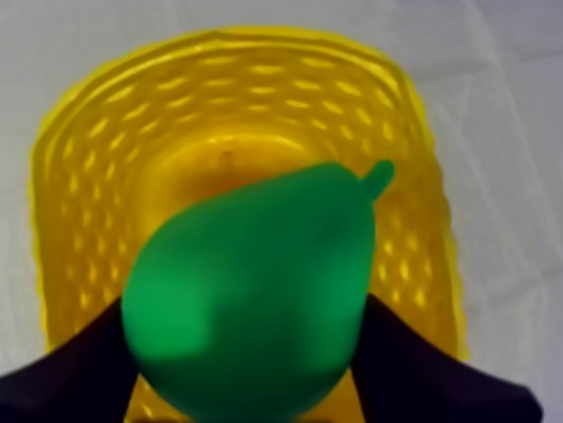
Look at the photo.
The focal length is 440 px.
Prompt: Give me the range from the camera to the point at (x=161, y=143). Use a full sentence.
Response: The camera sees the point at (x=161, y=143) at a depth of 26.3 cm.

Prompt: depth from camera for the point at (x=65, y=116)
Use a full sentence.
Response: Relative to the camera, the point at (x=65, y=116) sits at a depth of 17.7 cm.

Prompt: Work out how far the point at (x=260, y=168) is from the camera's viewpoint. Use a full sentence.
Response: Relative to the camera, the point at (x=260, y=168) sits at a depth of 27.8 cm.

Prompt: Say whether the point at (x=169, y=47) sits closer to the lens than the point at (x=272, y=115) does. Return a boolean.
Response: True

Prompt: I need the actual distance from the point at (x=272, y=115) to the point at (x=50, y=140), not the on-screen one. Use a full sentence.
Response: From the point at (x=272, y=115) to the point at (x=50, y=140) it is 13.7 cm.

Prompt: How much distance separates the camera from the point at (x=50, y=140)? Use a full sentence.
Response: In camera coordinates, the point at (x=50, y=140) has a depth of 17.4 cm.

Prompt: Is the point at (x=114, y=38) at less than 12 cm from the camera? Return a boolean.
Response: False

